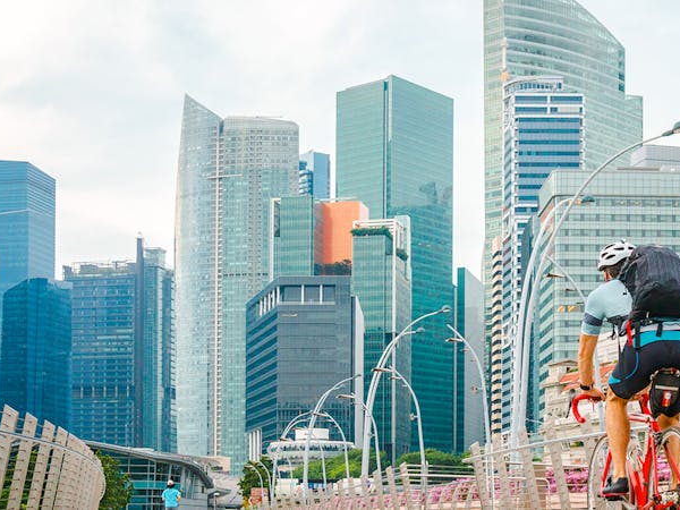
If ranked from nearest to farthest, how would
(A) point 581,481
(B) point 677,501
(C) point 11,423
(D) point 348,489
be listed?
1. (B) point 677,501
2. (C) point 11,423
3. (A) point 581,481
4. (D) point 348,489

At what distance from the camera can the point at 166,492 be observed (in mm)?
31569

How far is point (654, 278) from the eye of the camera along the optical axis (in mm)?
8685

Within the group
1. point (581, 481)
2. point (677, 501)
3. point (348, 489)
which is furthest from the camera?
point (348, 489)

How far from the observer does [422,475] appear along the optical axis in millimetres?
20521

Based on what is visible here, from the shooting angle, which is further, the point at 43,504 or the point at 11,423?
the point at 43,504

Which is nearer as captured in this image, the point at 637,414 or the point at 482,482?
the point at 637,414

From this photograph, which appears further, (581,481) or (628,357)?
(581,481)

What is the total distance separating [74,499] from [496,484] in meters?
16.2

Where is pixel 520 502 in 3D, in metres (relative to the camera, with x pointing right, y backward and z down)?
(1.74, -14.35, 2.39)

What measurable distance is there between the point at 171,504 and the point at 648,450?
936 inches

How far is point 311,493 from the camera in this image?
38.8 m

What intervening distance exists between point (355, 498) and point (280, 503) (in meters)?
19.4

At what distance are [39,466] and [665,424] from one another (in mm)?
8636

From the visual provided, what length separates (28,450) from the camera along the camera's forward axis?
1455cm

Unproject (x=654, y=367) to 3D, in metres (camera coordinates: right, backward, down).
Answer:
(1.84, -8.68, 0.66)

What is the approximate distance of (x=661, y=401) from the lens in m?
8.65

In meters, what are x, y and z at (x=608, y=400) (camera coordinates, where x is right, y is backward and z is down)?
(1.70, -9.41, 0.92)

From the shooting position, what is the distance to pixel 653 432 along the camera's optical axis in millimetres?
8896

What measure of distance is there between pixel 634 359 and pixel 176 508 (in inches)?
1049

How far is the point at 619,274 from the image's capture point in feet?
30.9

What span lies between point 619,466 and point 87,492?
1962 cm

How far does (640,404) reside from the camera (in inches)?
364
